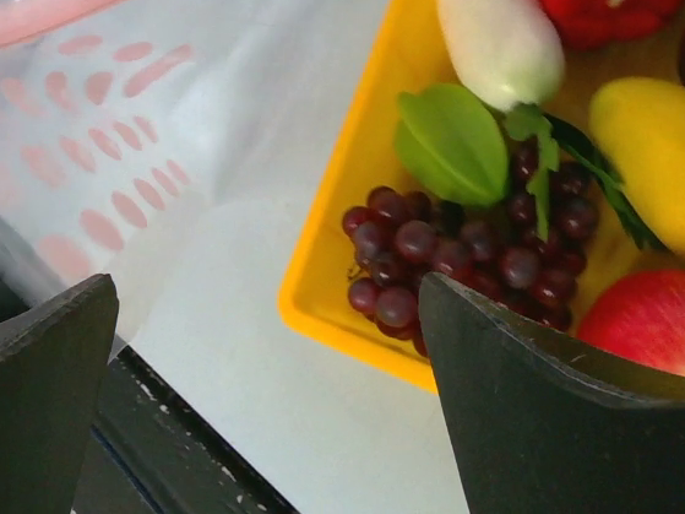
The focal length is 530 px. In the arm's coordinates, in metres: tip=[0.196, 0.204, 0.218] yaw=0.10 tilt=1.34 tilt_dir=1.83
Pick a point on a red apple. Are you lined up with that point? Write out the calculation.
Red apple: pixel (678, 320)
Where the gripper would land if it went straight down: (465, 365)
Offset right in the picture ~ 0.100 m
Offset up in the picture ~ 0.000 m
Picture right, in the arm's axes = (cos(yaw), sin(yaw)) = (cos(0.10), sin(0.10)) = (0.995, 0.100)
Picture up, in the arm's axes = (-sin(yaw), cos(yaw)) = (-0.100, 0.995)
Move = offset right * picture right + offset up * picture up = 0.100 * (0.995, 0.100) + 0.000 * (-0.100, 0.995) = (0.100, 0.010) m
Target = tip + move = (0.196, 0.204) + (0.100, 0.010) = (0.296, 0.214) m
Distance to move = sqrt(0.100**2 + 0.010**2) = 0.100 m
Lined up (within 0.02 m)? 0.100 >= 0.02, so no
